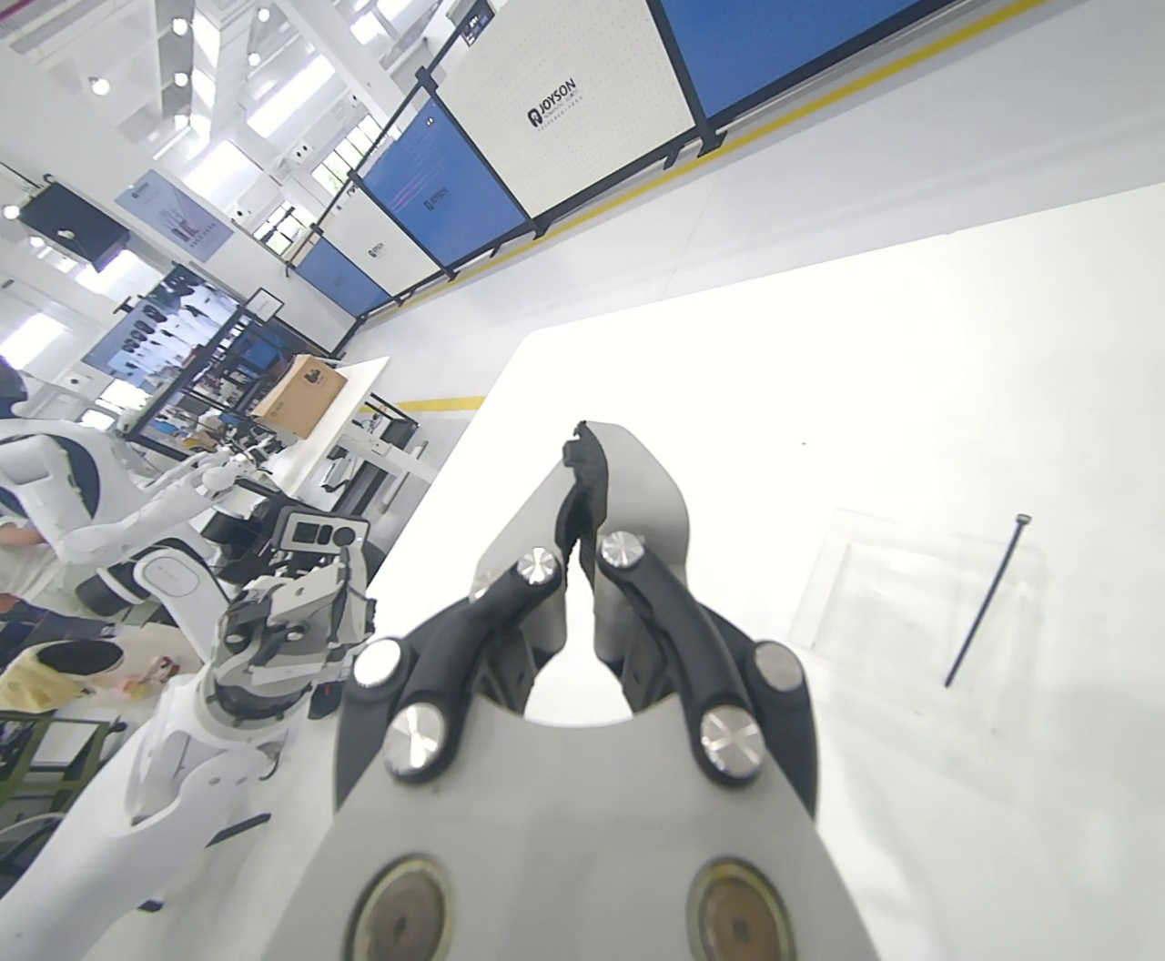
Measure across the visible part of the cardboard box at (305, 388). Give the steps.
Actual size ≈ 31.5 cm
Edges: (276, 429), (324, 363)
Size in pixels = √((324 − 276)² + (429 − 363)²) = 82 px
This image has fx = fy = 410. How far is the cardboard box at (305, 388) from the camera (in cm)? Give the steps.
Depth = focal length × actual size / size in pixels = 410 × 31.5 / 82 = 157.5 cm
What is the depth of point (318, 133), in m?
4.363
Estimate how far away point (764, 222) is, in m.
1.652
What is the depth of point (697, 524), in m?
0.371
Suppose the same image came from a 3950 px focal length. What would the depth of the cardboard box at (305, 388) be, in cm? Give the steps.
Depth = focal length × actual size / size in pixels = 3950 × 31.5 / 82 = 1517.4 cm
